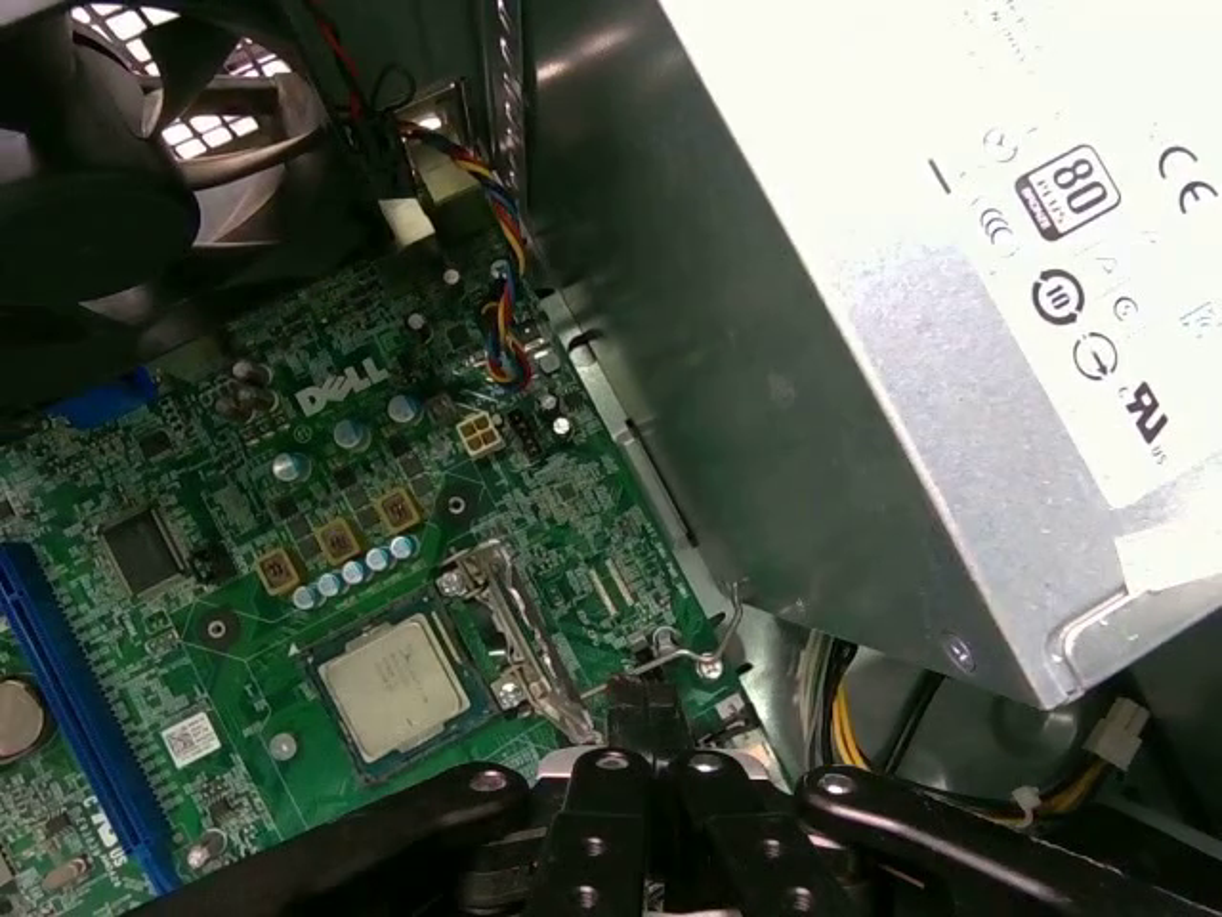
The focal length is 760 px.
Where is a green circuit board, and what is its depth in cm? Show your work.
Location: (155, 514)
Endpoints: (106, 694), (604, 431)
Size in the image = sqrt((604 - 106)**2 + (694 - 431)**2) = 563 px
Real size ~ 15.9 cm
Distance = focal length * real size / size in the image = 760 * 15.9 / 563 = 21.5 cm
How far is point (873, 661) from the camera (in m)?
0.241
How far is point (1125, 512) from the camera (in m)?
0.088
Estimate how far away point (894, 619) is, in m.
0.114
